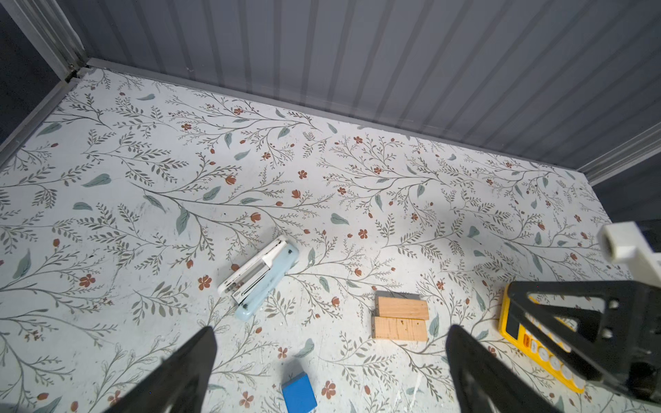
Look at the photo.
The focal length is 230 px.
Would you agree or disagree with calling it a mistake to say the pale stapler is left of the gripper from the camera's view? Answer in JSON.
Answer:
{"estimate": "disagree"}
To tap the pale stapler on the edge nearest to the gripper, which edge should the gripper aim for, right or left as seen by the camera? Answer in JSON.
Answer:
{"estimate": "right"}
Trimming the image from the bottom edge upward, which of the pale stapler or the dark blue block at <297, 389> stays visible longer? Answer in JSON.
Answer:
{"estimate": "the pale stapler"}
